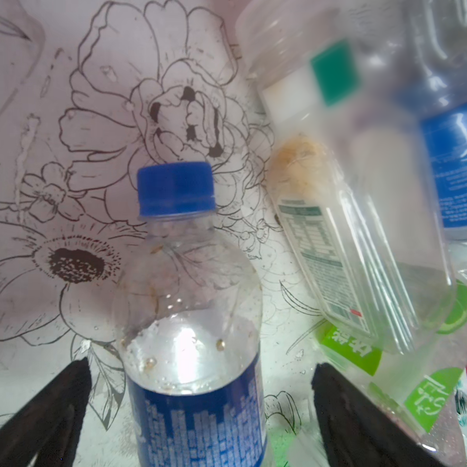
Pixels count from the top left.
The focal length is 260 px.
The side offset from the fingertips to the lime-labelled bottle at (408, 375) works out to 10.9 cm right.
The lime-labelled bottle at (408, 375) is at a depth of 13.9 cm.
